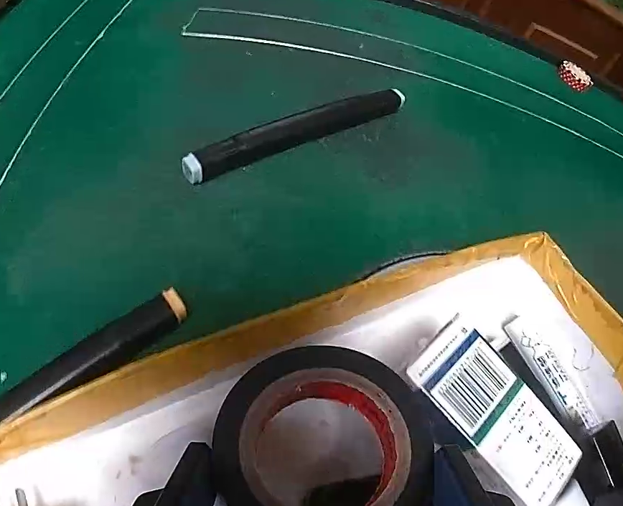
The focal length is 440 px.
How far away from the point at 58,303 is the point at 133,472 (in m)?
0.08

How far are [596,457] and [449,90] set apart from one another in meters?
0.27

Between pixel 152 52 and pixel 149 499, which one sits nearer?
pixel 149 499

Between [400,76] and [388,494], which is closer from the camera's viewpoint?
[388,494]

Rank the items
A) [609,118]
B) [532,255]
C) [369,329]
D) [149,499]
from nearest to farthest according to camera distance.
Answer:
1. [149,499]
2. [369,329]
3. [532,255]
4. [609,118]

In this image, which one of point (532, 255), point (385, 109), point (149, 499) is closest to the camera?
point (149, 499)

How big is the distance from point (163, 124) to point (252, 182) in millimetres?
67

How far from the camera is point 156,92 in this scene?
247 millimetres

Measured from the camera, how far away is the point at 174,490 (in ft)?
0.28

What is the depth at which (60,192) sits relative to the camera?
0.20m

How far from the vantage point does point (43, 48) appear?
0.870 ft

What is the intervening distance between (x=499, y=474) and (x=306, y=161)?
0.579 ft

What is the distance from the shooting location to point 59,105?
23.1cm

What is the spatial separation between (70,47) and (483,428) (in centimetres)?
34.8

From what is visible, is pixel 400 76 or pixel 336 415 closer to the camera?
pixel 336 415

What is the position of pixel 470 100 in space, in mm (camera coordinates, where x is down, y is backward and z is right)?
(-120, -307, 118)

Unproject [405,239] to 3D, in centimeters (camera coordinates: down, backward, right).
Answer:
(-0.7, -21.8, 4.7)

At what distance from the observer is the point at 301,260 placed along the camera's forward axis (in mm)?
199

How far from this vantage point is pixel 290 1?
34.3 cm

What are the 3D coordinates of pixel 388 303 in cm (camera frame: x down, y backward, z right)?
(1.9, -17.1, 3.0)

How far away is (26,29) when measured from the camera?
279 millimetres

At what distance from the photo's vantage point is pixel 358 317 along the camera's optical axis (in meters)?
0.17

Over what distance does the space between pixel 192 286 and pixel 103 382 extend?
7.4cm
